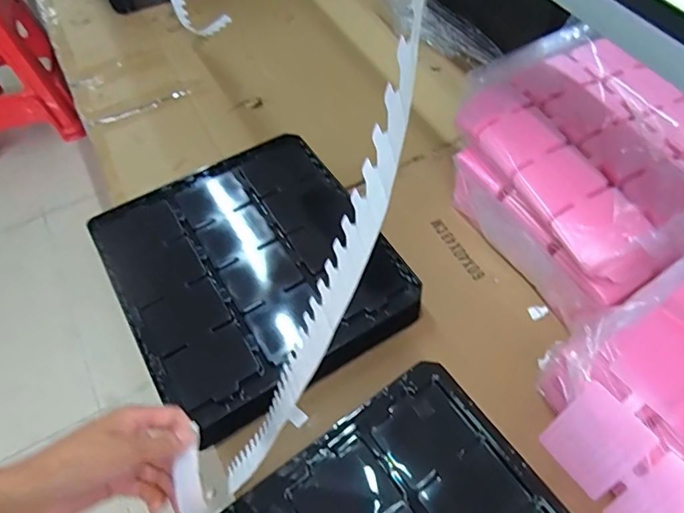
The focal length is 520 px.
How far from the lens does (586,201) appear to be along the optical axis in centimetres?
59.6

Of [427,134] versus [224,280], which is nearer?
[224,280]

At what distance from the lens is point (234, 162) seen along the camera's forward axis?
2.751 ft

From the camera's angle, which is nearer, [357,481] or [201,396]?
[357,481]

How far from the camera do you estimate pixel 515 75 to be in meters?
0.732

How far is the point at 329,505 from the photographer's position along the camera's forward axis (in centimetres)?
54.0

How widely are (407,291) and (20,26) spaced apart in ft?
6.008

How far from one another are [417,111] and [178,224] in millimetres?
553

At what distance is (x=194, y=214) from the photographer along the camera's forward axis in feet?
2.554

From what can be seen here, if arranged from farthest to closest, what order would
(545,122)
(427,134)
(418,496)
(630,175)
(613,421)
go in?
(427,134) > (545,122) > (630,175) > (418,496) > (613,421)

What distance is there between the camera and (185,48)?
1115 mm

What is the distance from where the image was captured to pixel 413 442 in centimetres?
56.9

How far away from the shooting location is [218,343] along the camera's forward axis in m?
0.668

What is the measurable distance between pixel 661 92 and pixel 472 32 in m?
0.453

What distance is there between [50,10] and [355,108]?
72.2 centimetres

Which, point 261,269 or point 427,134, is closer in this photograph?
point 261,269

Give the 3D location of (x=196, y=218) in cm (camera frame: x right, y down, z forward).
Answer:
(-20.8, -5.5, 77.3)

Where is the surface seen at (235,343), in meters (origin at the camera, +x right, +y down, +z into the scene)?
(-0.132, 0.108, 0.664)

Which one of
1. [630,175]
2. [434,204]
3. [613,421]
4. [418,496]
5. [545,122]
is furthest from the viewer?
[434,204]

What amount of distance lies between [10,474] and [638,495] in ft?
1.642

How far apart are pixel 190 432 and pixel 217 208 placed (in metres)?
0.379

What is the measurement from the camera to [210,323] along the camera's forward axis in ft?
2.237

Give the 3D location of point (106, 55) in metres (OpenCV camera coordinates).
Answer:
(-0.493, -0.423, 1.145)
